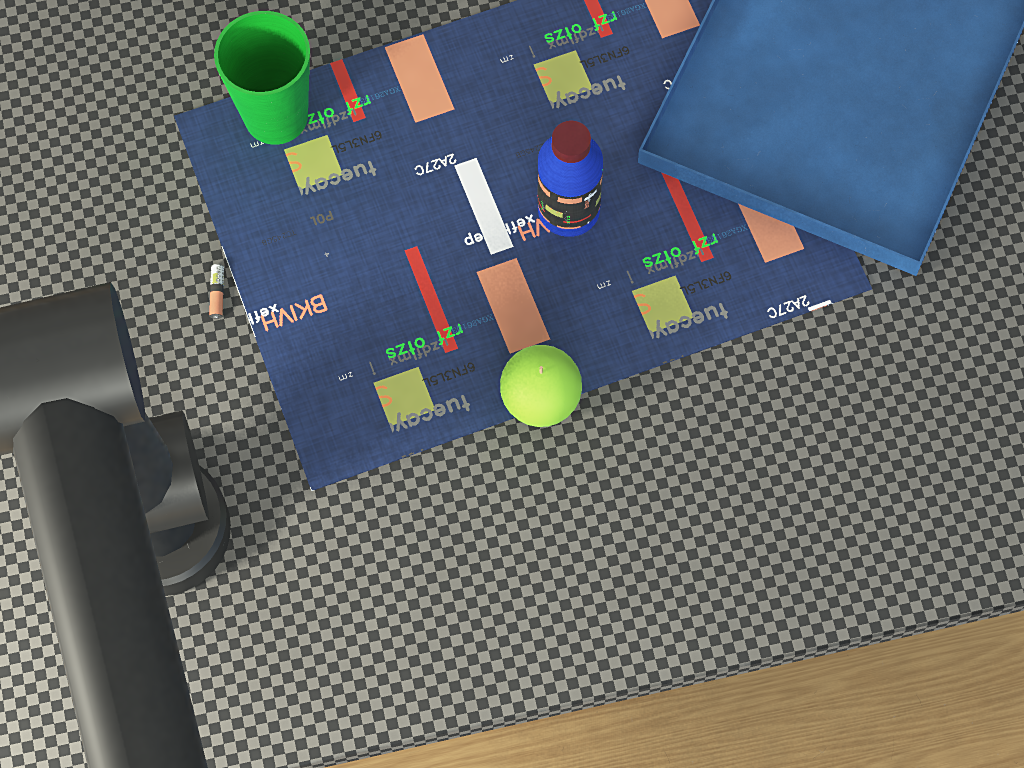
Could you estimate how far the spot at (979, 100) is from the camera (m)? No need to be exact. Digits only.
1.9

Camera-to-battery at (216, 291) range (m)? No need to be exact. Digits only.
1.8

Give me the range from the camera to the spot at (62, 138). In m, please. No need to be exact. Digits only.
1.9

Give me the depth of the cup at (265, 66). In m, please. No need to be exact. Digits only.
1.9

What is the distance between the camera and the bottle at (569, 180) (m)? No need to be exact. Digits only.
1.8

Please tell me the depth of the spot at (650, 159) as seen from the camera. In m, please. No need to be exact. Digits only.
1.9

